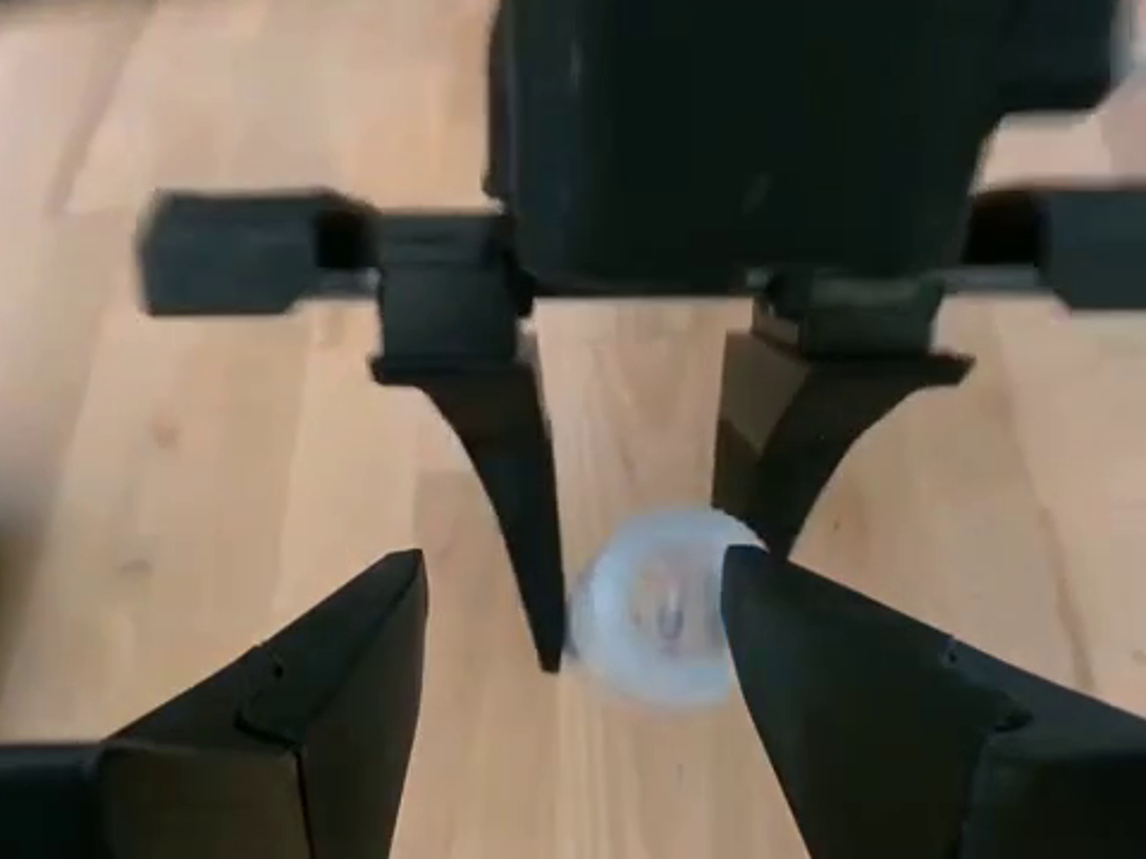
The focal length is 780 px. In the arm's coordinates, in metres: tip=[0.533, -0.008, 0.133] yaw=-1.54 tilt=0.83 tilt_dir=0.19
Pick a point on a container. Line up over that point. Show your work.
Container: pixel (662, 612)
Spot straight below the gripper: (618, 704)
Offset right in the image ≈ 0.013 m
Offset up in the image ≈ 0.002 m
Image right, in the arm's axes = (cos(yaw), sin(yaw)) = (cos(-1.54), sin(-1.54)) = (0.031, -1.000)
Image up, in the arm's axes = (-sin(yaw), cos(yaw)) = (1.000, 0.031)
Move = offset right × image right + offset up × image up = 0.013 × (0.031, -1.000) + 0.002 × (1.000, 0.031) = (0.002, -0.013) m
Goal = tip + move = (0.533, -0.008) + (0.002, -0.013) = (0.535, -0.021) m
Length of the move = √(0.002² + (-0.013)²) = 0.013 m
Lined up already (within 0.02 m)? 0.013 < 0.02, so yes
